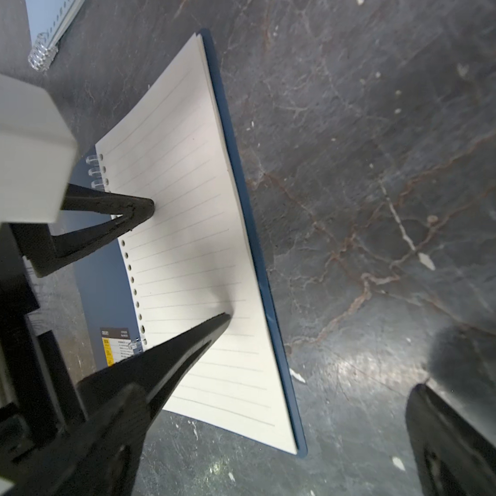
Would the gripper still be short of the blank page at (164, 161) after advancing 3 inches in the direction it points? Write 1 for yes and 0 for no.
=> 1
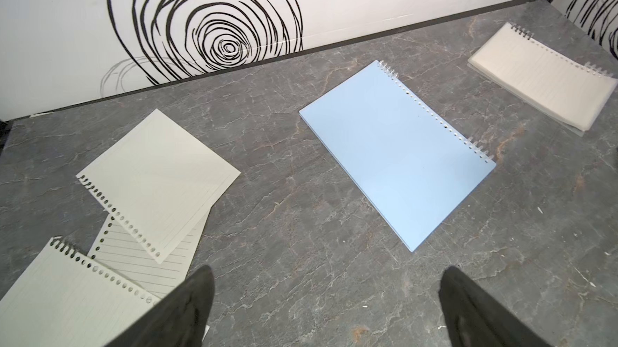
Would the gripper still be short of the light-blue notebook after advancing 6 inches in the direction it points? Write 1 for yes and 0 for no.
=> 1
